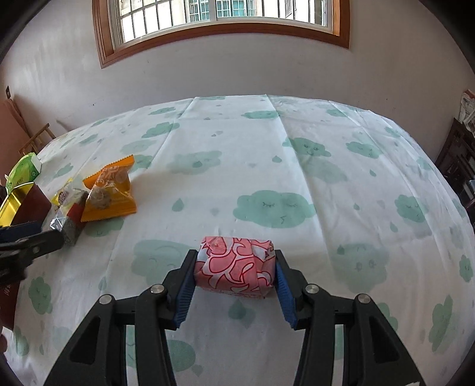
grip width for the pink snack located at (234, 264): 4.6 centimeters
